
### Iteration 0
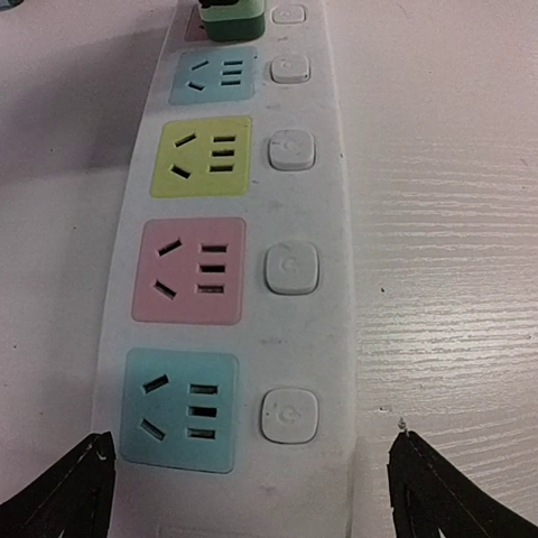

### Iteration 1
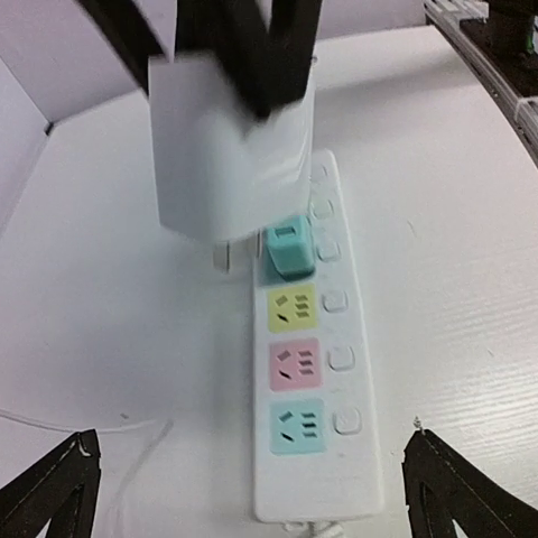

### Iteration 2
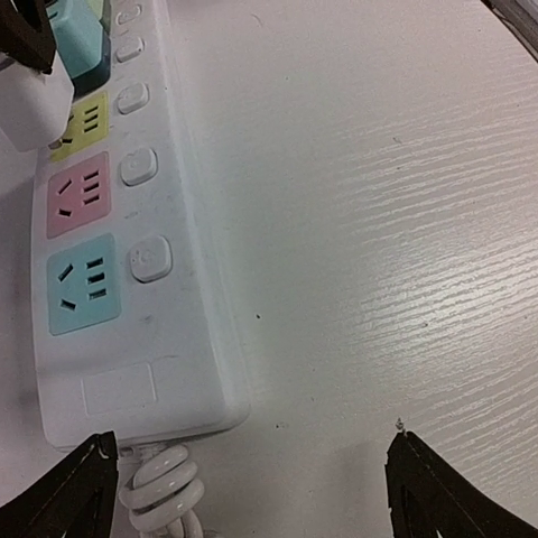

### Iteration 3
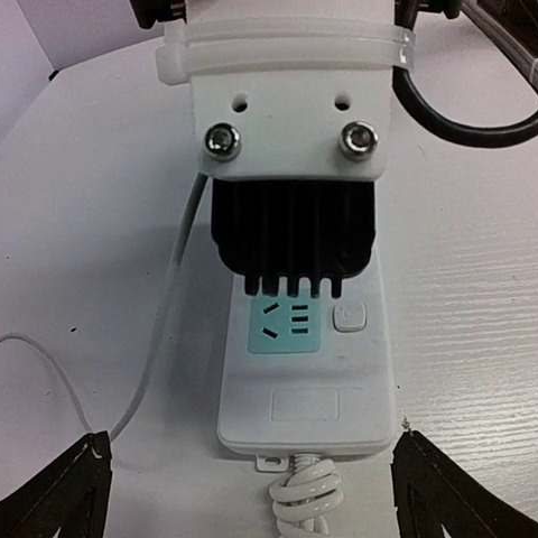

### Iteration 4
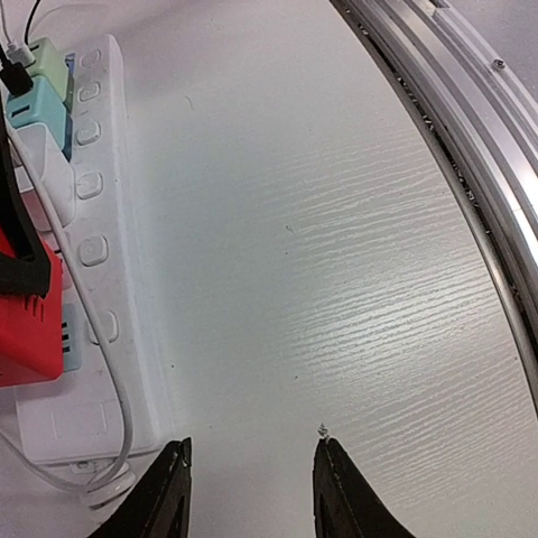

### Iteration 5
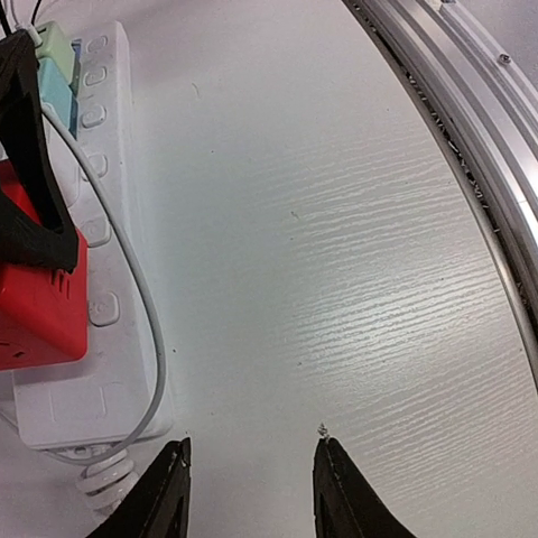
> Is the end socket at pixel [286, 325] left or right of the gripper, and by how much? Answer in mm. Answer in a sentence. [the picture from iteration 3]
The left/right gap between the gripper fingers and the end socket at pixel [286, 325] measures 16 millimeters right.
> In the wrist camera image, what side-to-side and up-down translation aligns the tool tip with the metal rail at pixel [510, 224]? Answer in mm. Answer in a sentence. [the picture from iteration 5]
Aiming the tool tip at the metal rail at pixel [510, 224] without moving forward requires 162 millimeters right and 23 millimeters up.
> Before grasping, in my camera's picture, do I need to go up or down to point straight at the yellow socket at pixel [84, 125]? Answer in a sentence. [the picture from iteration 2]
To face the yellow socket at pixel [84, 125] head-on, the arm should shift in its camera frame up.
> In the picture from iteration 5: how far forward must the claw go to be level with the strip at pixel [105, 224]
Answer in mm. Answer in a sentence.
Measured along the approach axis, the fingertips are short of the strip at pixel [105, 224] by 118 millimeters.
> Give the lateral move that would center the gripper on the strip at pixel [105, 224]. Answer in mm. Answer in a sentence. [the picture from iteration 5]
Taken left-right from the claw, the strip at pixel [105, 224] is located 77 millimeters left.
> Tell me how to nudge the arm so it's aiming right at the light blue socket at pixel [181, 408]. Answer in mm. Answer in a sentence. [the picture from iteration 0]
To aim the arm at the light blue socket at pixel [181, 408], jog it 19 millimeters left and 8 millimeters up.
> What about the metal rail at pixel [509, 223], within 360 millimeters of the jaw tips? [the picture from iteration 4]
yes
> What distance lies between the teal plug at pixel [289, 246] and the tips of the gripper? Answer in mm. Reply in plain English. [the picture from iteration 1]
Distance from the fingertips to the teal plug at pixel [289, 246]: 165 millimeters.
